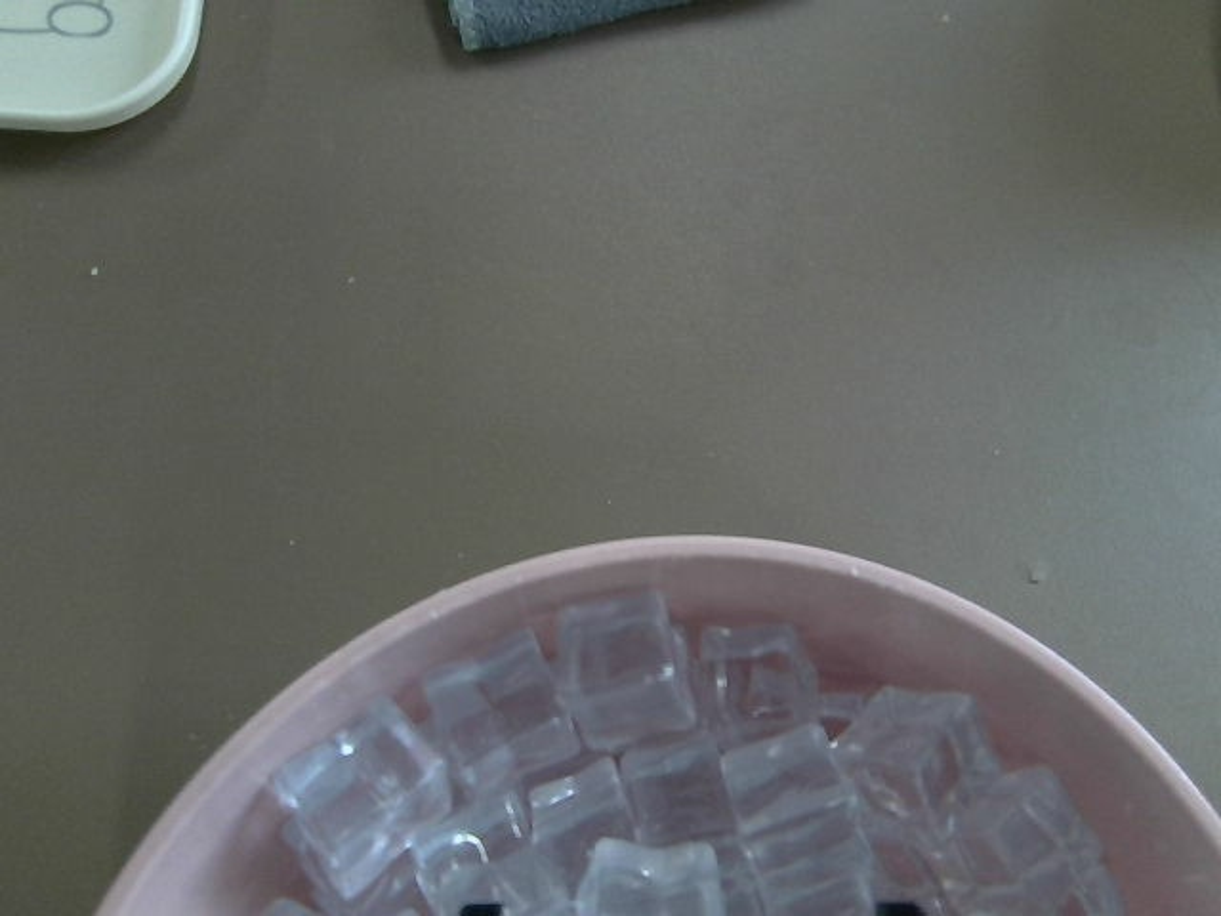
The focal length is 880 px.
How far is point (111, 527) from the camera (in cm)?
23.5
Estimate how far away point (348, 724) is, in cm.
15.9
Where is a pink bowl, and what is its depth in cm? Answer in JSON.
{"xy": [874, 624], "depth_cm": 16.2}
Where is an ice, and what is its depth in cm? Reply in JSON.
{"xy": [620, 668], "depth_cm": 16.6}
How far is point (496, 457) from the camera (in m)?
0.247
